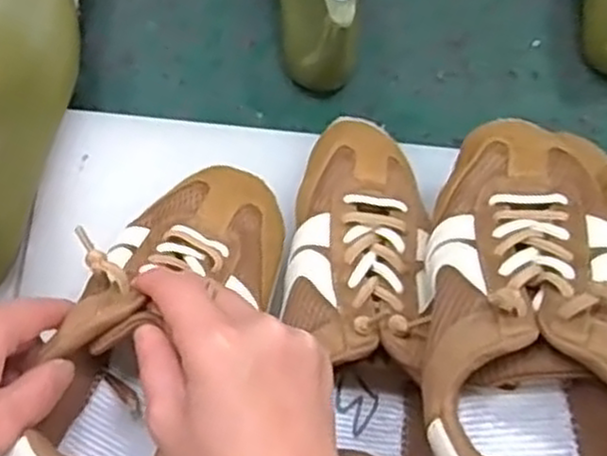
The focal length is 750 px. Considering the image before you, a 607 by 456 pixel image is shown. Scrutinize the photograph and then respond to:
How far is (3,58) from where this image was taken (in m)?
0.42

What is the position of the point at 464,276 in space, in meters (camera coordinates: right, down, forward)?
(0.075, 0.022, 0.380)

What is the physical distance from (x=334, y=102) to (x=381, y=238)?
170mm

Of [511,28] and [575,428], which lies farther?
[511,28]

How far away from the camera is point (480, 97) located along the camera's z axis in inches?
23.27

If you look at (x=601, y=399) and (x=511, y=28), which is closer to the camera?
(x=601, y=399)

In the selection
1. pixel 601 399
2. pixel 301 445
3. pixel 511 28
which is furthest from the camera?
pixel 511 28

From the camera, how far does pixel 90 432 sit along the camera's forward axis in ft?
1.19

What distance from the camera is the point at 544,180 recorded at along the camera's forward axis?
0.42 m

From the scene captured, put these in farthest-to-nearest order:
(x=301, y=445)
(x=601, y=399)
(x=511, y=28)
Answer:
(x=511, y=28), (x=601, y=399), (x=301, y=445)

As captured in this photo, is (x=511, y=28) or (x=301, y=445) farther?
(x=511, y=28)

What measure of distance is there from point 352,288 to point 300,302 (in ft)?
0.09

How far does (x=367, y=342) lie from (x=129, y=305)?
12.9 centimetres

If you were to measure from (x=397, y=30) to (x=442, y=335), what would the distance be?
1.028ft

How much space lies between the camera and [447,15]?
24.21 inches

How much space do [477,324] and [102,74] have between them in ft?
1.10

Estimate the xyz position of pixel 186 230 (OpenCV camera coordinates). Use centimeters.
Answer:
(-6.4, 0.1, 40.5)

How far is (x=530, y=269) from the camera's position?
37.9cm

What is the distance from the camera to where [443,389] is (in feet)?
1.16

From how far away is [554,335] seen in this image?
351 millimetres

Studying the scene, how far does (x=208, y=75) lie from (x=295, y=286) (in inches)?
8.46

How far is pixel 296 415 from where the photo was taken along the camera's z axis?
0.964 ft

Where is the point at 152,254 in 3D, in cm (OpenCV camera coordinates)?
(-7.8, 1.4, 38.1)
